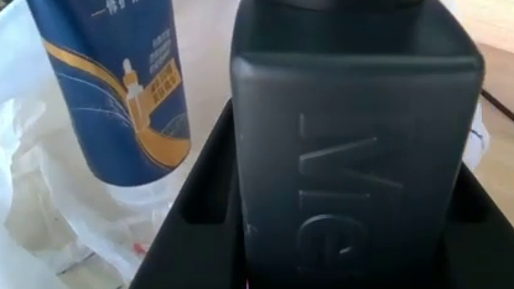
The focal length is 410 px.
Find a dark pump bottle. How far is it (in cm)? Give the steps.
Pixel: (358, 61)
Edge pixels: (233, 93), (478, 93)
Size in pixels = 478 − 233 = 245 px
True size ≈ 3.3 cm
Distance from the camera = focal length × true size / size in pixels = 410 × 3.3 / 245 = 5.5 cm
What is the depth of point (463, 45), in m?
0.057
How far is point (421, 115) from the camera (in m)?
0.056
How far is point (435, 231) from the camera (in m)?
0.069
